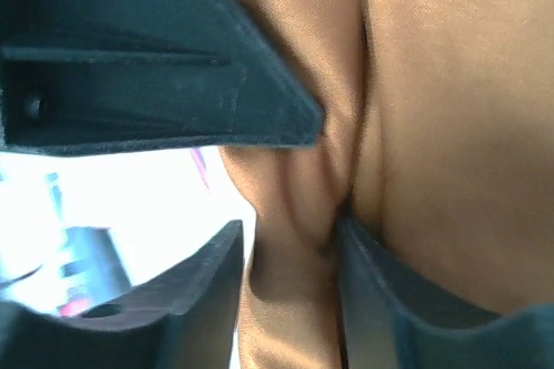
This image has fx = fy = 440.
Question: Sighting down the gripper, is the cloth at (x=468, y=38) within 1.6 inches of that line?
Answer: nope

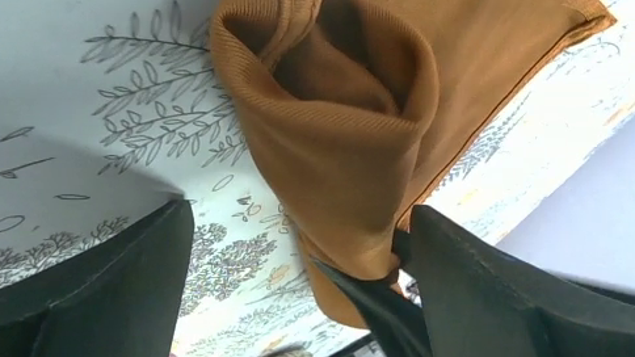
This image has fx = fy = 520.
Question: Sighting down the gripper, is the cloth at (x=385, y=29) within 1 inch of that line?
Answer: nope

